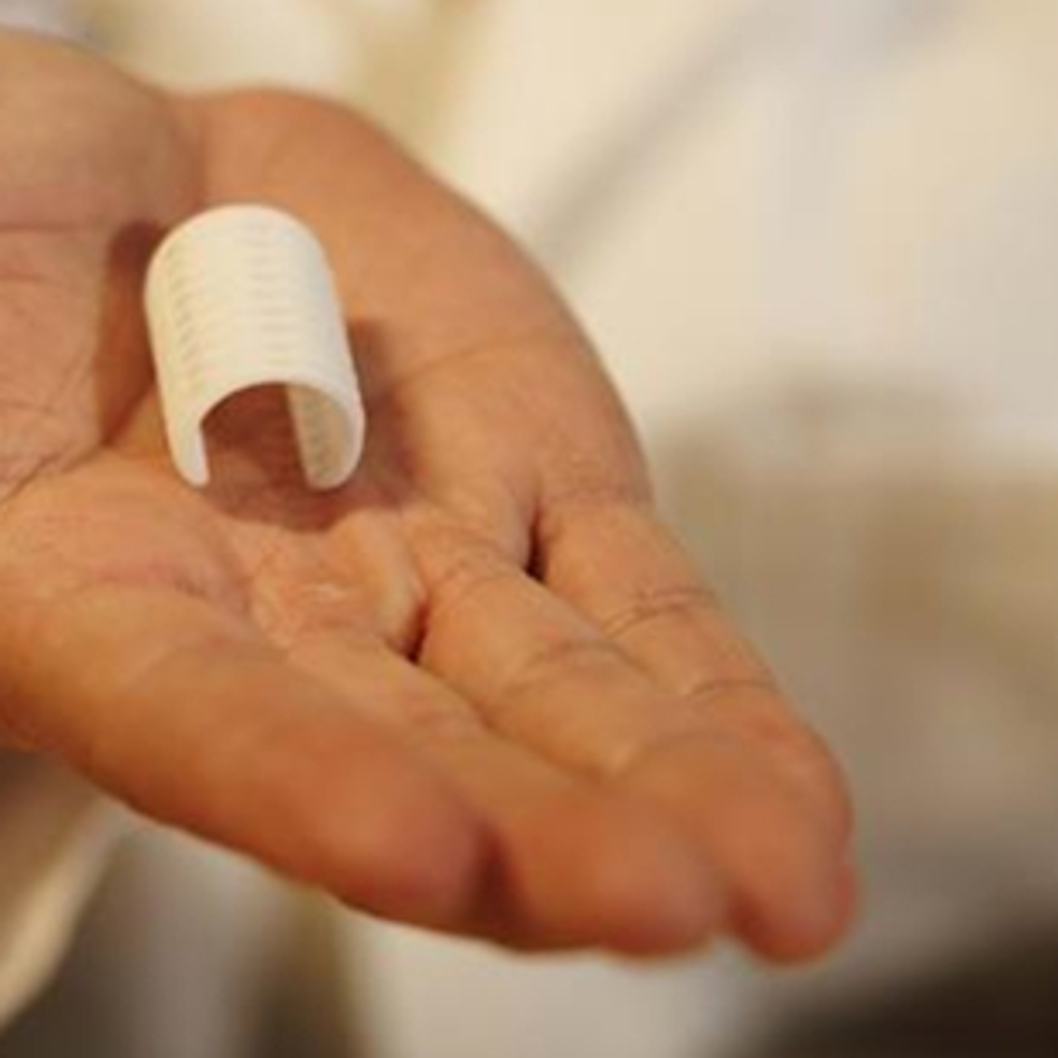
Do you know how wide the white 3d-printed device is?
about 17 mm

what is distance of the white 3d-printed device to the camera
about 315 mm

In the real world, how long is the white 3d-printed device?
about 26 mm

